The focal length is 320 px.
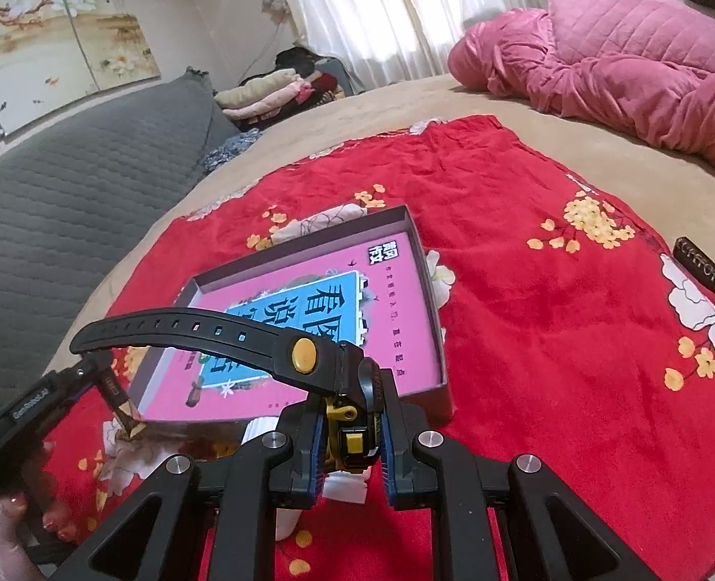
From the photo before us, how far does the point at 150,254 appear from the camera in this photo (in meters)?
0.622

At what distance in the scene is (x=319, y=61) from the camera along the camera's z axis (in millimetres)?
2106

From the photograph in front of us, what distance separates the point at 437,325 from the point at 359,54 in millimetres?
2789

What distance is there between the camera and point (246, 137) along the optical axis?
55.49 inches

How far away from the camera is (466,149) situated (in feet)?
1.491

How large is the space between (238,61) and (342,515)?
2.977m

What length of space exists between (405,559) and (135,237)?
3.636ft

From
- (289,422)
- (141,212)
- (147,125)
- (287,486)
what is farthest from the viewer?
(147,125)

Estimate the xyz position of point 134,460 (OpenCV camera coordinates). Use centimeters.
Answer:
(-21.6, 16.4, 21.7)

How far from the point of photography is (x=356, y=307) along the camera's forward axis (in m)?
0.278

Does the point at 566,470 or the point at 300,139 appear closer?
the point at 566,470

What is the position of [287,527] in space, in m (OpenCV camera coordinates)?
(-0.042, 0.143, 0.149)

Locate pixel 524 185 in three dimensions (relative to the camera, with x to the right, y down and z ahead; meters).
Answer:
(0.207, -0.131, 0.342)

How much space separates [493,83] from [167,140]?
126.7 cm

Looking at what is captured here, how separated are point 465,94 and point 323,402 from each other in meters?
1.066

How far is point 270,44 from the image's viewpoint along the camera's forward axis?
2.034 metres

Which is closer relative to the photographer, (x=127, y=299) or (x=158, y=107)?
(x=127, y=299)

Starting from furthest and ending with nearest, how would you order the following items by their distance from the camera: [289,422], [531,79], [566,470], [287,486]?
1. [531,79]
2. [566,470]
3. [289,422]
4. [287,486]

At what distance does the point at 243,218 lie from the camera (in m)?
0.550

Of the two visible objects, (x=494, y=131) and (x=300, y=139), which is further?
(x=300, y=139)

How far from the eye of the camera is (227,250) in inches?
18.09

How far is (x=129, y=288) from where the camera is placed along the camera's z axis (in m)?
0.530

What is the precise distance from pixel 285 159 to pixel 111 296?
0.589 m
